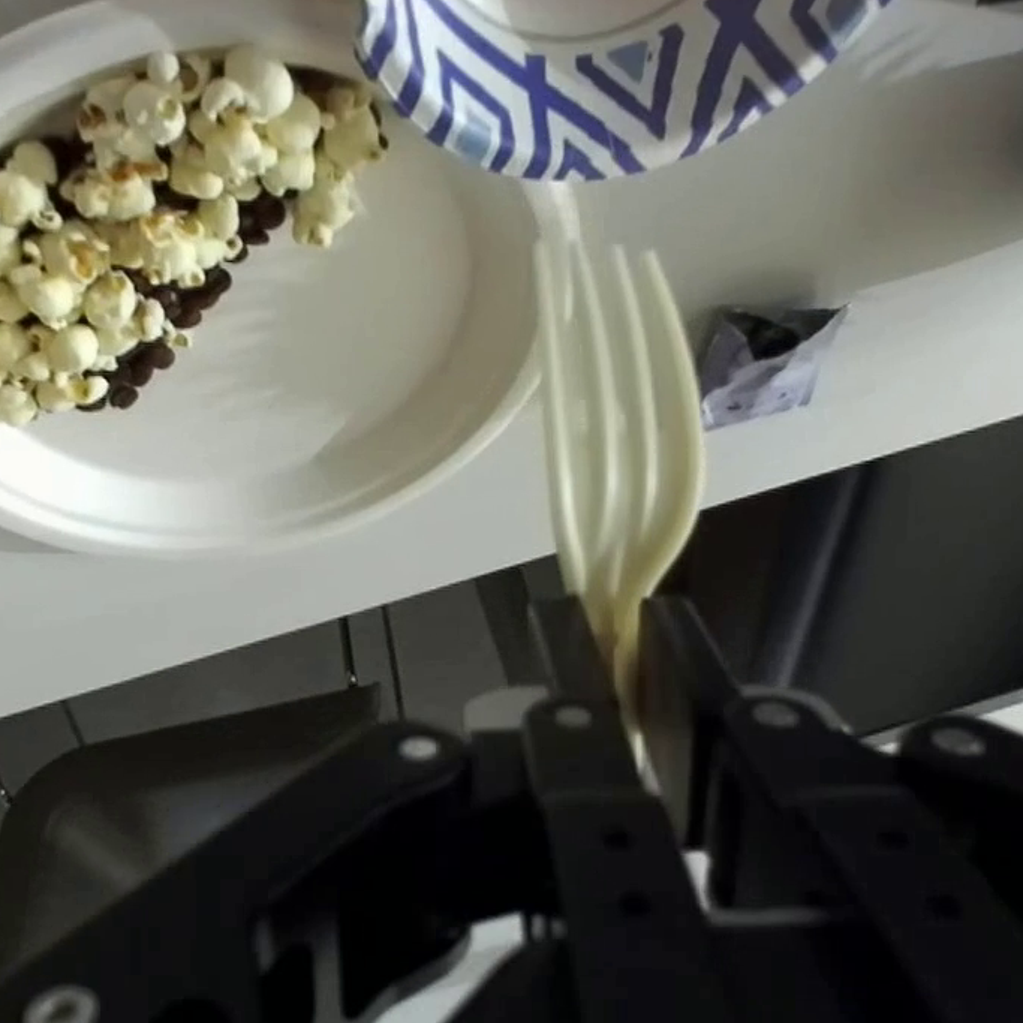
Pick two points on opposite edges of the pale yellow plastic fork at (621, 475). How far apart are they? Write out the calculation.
Actual span ≈ 2.4 cm
Edge pixels: (549, 481), (702, 469)
Span in pixels = sqrt((702 - 549)^2 + (481 - 469)^2) = 153 px
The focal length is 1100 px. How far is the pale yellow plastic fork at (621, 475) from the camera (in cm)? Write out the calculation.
Distance from the camera = focal length * actual span / span in pixels = 1100 * 2.4 / 153 = 17.3 cm
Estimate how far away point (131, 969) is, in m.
0.088
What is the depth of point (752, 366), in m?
0.408
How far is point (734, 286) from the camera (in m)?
0.404
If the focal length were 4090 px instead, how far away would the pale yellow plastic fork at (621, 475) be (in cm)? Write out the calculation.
Distance from the camera = focal length * actual span / span in pixels = 4090 * 2.4 / 153 = 64.2 cm
